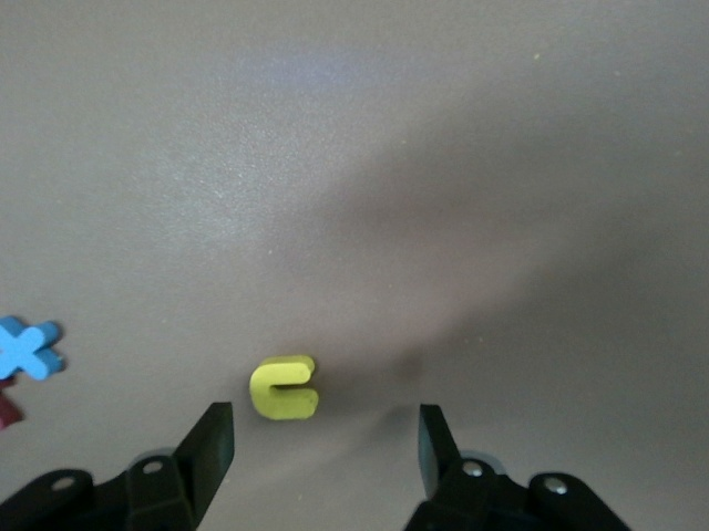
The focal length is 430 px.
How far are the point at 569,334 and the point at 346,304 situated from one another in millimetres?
83

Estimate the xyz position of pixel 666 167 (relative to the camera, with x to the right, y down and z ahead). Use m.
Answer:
(0.104, -0.034, 0.143)

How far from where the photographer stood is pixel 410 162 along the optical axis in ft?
0.491

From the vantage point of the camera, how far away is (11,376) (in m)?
0.177

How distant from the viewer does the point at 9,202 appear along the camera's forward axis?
164 mm

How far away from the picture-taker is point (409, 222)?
154 mm

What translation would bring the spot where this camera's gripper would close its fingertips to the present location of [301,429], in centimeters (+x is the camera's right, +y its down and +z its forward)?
(-1.2, 0.6, 0.9)

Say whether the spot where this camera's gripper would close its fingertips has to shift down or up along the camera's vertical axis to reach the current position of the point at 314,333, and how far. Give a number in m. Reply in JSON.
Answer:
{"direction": "up", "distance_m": 0.034}

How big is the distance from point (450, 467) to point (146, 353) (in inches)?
4.93

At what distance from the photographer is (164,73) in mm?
151

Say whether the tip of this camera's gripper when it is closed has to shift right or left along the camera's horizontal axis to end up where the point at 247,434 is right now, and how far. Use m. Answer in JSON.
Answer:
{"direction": "left", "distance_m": 0.034}

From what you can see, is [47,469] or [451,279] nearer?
[451,279]

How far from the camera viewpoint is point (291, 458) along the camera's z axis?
0.175 metres

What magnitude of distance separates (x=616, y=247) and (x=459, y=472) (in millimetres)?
97

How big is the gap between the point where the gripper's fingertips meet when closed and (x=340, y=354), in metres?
0.027

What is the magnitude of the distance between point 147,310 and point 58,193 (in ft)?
0.183

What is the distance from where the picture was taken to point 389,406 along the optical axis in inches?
6.60

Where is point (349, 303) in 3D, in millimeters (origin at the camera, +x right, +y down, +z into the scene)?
(-3, 14, 161)

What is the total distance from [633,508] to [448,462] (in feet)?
0.350

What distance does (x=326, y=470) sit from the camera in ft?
0.575

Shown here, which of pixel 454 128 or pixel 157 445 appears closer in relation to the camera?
pixel 454 128

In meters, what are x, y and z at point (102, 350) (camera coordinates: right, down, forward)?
(-0.103, 0.034, 0.173)

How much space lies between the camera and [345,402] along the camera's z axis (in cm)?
16.9
